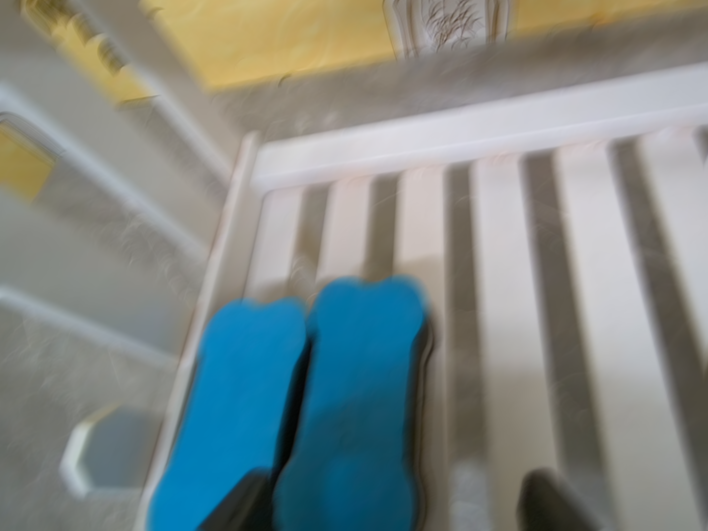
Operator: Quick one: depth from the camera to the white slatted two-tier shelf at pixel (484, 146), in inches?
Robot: 6.1 inches
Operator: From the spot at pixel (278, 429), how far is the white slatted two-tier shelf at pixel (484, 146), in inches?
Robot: 4.9 inches
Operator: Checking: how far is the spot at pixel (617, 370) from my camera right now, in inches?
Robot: 4.3 inches
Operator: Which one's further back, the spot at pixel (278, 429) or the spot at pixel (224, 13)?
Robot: The spot at pixel (224, 13)
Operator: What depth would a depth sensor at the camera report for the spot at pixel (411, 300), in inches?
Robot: 4.7 inches
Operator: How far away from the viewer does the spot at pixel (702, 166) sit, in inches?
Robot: 5.0 inches
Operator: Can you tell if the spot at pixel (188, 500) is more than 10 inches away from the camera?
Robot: No
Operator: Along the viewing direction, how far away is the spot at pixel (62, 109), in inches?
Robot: 4.5 inches
